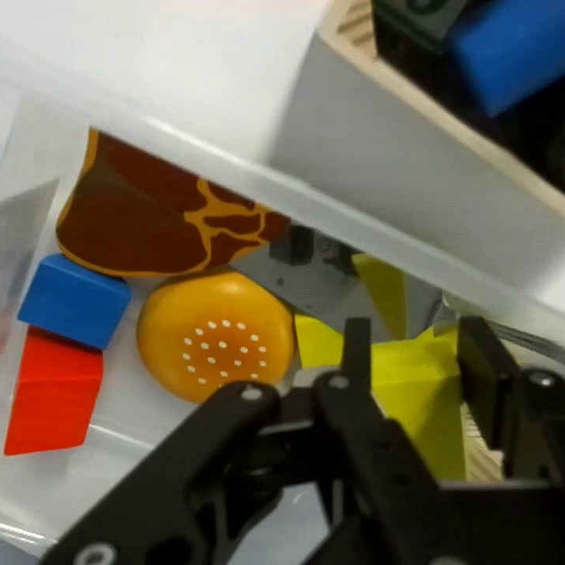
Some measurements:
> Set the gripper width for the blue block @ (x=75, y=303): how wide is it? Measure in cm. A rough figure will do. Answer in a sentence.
It's about 4 centimeters across.
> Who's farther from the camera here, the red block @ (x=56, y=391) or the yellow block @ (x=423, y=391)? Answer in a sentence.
I'd go with the red block.
